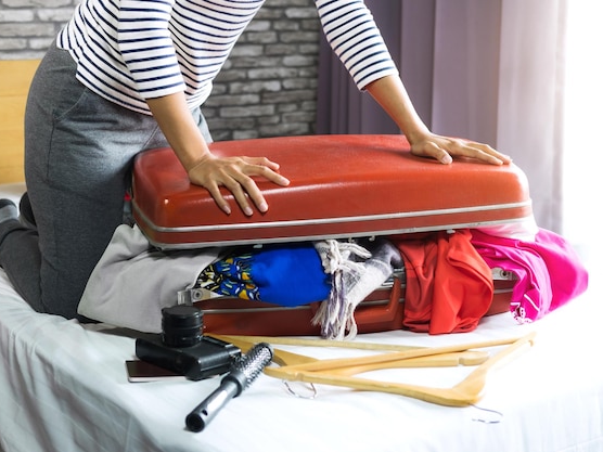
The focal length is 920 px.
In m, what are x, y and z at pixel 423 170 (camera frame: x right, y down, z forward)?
(0.20, -0.09, 1.49)

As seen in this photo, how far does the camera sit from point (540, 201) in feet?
8.71

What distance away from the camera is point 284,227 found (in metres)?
1.41

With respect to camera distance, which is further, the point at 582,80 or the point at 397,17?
the point at 397,17

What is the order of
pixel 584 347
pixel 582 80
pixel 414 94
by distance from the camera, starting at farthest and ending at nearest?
pixel 414 94
pixel 582 80
pixel 584 347

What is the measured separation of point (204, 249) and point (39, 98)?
0.45m

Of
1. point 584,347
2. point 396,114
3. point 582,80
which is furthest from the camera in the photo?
point 582,80

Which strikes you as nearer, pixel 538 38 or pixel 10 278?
pixel 10 278

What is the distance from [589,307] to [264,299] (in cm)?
60

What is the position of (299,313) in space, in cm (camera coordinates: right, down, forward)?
(0, 14, 147)

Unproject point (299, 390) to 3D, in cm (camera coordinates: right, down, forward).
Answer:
(0, 23, 127)

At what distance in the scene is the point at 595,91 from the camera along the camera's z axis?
2.48m

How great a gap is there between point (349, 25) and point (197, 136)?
40 cm

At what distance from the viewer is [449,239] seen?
1505mm

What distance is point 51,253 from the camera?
1646 mm

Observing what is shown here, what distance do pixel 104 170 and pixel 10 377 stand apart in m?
0.39

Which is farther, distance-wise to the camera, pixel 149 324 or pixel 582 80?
pixel 582 80

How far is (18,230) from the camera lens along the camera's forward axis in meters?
1.93

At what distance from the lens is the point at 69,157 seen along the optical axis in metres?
1.60

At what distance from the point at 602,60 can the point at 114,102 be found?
4.68 feet

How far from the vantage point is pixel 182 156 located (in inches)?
57.9

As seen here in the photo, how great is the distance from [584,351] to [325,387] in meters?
0.42

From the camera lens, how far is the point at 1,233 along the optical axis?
1.94m
